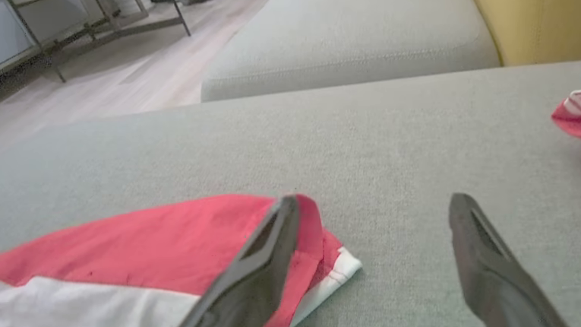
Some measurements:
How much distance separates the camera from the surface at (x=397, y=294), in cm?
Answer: 21 cm
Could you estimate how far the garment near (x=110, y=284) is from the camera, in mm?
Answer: 233 mm
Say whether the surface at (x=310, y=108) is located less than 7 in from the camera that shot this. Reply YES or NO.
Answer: NO
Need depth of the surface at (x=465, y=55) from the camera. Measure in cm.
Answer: 59 cm
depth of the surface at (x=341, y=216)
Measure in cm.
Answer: 28 cm
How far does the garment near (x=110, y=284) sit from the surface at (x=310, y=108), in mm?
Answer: 270 mm
